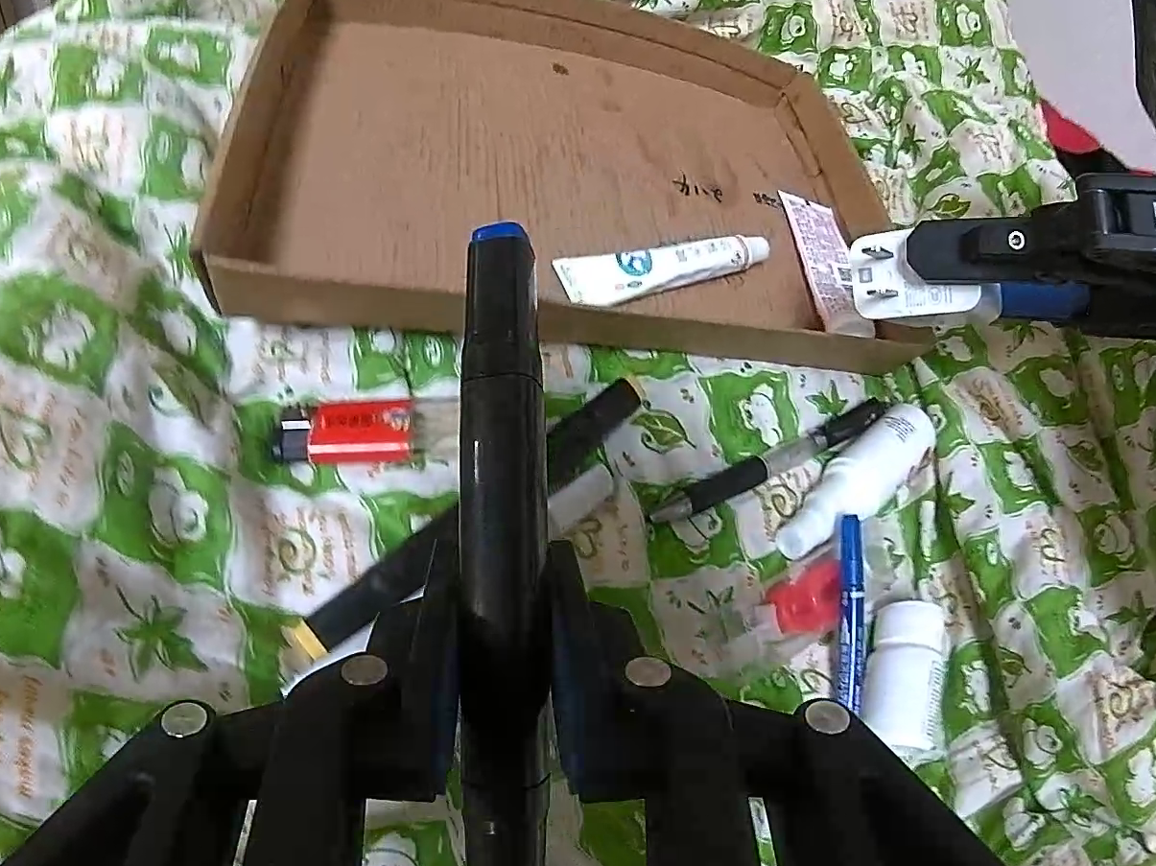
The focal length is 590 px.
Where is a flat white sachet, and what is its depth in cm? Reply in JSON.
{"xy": [820, 265], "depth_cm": 25.4}
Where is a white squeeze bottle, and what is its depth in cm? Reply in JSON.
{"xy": [859, 480], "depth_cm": 19.8}
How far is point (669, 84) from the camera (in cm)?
30.6
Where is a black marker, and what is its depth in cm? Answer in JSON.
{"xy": [504, 471], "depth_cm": 10.3}
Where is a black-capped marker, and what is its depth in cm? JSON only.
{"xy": [585, 418], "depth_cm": 20.4}
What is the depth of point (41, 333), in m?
0.136
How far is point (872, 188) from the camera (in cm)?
25.7
